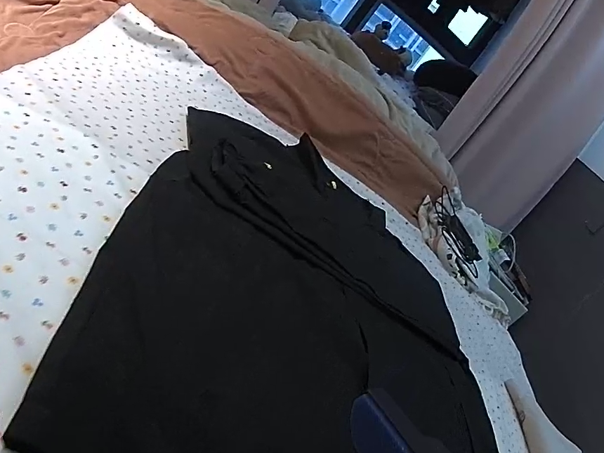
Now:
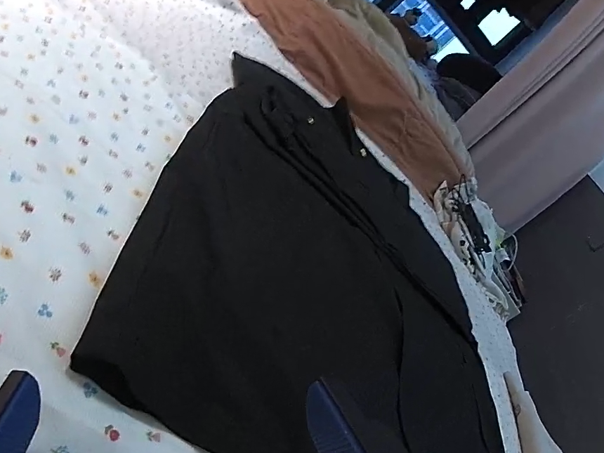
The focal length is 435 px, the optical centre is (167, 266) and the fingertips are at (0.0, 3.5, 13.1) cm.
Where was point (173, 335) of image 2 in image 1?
[94, 414]
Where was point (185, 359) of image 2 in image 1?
[107, 434]
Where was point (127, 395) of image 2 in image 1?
out of view
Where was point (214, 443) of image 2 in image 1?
out of view
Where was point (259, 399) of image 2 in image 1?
out of view
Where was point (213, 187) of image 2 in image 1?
[149, 260]
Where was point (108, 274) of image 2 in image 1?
[38, 363]
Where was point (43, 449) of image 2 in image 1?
out of view
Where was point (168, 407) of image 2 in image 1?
out of view
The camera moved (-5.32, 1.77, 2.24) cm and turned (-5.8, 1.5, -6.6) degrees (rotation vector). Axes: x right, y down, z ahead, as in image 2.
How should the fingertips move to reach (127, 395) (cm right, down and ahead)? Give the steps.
In image 1: out of view, so can't triangulate
Depth by eye ≈ 17.4 cm
Right of the camera ≈ -1.7 cm
Down from the camera ≈ 5.3 cm
Offset = (right, down, depth) - fingertips = (-1.7, 5.3, 17.4) - (0.0, 3.5, 13.1) = (-1.7, 1.8, 4.3) cm
Between the fingers? no
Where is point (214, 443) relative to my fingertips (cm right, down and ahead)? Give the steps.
In image 1: out of view, so can't triangulate
Depth by eye ≈ 18.6 cm
Right of the camera ≈ 2.1 cm
Down from the camera ≈ 8.1 cm
Offset = (right, down, depth) - fingertips = (2.1, 8.1, 18.6) - (0.0, 3.5, 13.1) = (2.1, 4.6, 5.5) cm
Between the fingers? no
